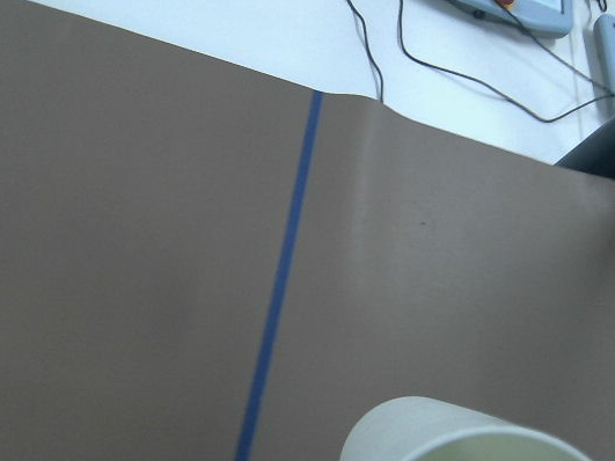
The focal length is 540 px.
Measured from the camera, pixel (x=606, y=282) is fifty-two centimetres away.
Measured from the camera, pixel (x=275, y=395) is thirty-nine centimetres away.
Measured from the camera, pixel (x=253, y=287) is forty-two centimetres away.
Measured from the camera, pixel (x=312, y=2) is seventy-four centimetres away.
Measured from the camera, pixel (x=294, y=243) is forty-five centimetres away.
